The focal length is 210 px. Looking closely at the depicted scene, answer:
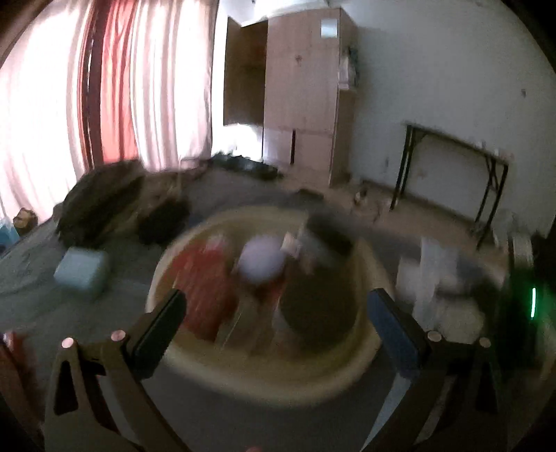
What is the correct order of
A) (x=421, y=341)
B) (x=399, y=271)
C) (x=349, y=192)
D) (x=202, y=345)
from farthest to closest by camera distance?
(x=349, y=192) → (x=399, y=271) → (x=202, y=345) → (x=421, y=341)

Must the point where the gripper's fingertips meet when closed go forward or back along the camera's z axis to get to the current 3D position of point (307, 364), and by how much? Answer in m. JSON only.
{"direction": "forward", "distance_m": 0.043}

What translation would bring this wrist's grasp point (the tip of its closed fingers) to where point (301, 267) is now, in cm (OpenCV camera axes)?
(3.4, 0.9, 11.8)

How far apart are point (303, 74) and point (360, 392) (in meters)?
2.03

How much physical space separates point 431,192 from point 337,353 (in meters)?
2.11

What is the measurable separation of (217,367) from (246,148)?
2299 millimetres

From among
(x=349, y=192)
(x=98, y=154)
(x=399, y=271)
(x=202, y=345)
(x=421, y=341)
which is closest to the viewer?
(x=421, y=341)

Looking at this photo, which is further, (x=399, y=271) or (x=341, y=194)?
(x=341, y=194)

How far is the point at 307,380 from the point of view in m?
0.16

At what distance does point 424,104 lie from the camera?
1.29 metres

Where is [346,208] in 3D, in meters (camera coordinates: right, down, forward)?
(0.563, -0.170, 1.584)

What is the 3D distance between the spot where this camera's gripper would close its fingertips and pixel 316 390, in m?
0.11

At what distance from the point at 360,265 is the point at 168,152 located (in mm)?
2020

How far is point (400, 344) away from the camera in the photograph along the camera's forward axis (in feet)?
0.27

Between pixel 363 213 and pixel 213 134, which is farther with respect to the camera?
pixel 213 134

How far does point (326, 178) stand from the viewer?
1.84 m

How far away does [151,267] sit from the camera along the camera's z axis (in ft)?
0.95

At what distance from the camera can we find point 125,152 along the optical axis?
4.652 feet

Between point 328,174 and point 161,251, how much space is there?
170.9 centimetres

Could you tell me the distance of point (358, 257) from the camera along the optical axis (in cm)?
29.6

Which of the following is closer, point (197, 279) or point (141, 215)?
point (197, 279)

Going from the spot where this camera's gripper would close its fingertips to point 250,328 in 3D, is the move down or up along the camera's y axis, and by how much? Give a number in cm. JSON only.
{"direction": "down", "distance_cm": 6.6}

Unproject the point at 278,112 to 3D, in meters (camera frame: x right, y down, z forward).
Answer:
(0.044, -1.100, 1.804)

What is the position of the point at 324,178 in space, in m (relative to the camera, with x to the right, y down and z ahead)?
(0.457, -0.457, 1.844)

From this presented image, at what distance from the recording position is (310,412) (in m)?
0.15

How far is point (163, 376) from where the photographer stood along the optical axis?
165mm

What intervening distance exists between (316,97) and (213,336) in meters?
1.87
